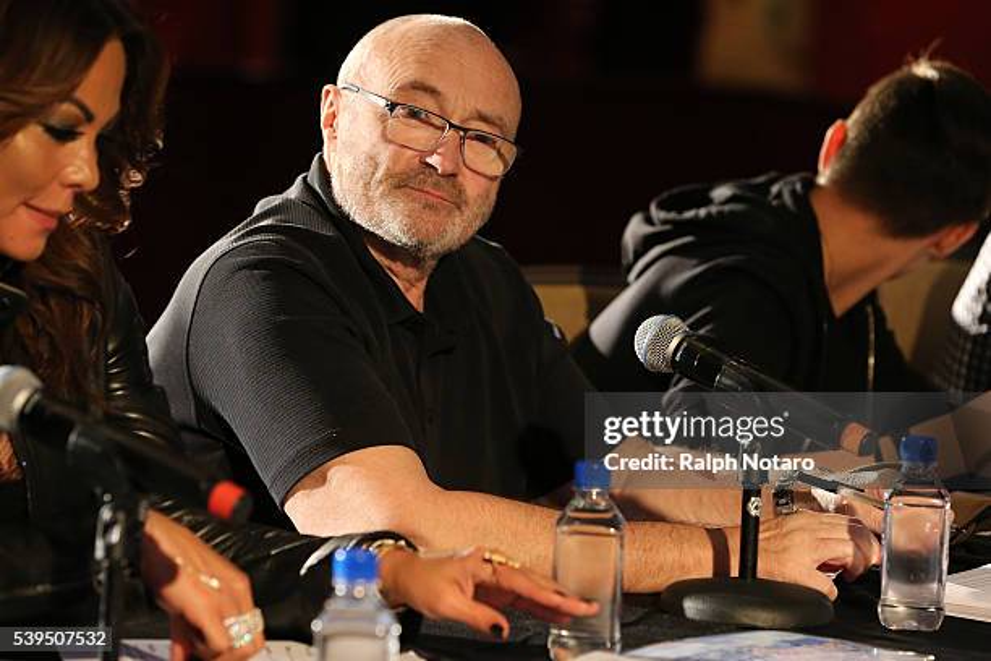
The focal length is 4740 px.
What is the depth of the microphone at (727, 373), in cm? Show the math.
Opposite edges: (635, 332), (878, 438)
Real span parallel to the image plane ≈ 27.3 cm
Span in pixels = √((878 − 635)² + (438 − 332)²) = 265 px
Distance from the camera = focal length × real span ÷ span in pixels = 4740 × 27.3 ÷ 265 = 488.3 cm
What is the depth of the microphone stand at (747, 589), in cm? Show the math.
Opposite edges: (750, 434), (752, 628)
Real span parallel to the image plane ≈ 19.7 cm
Span in pixels = √((752 − 750)² + (628 − 434)²) = 194 px
Distance from the camera = focal length × real span ÷ span in pixels = 4740 × 19.7 ÷ 194 = 481.3 cm
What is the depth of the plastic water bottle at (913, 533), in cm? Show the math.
Opposite edges: (922, 435), (909, 631)
Real span parallel to the image plane ≈ 20.2 cm
Span in pixels = √((922 − 909)² + (631 − 435)²) = 196 px
Distance from the camera = focal length × real span ÷ span in pixels = 4740 × 20.2 ÷ 196 = 488.5 cm
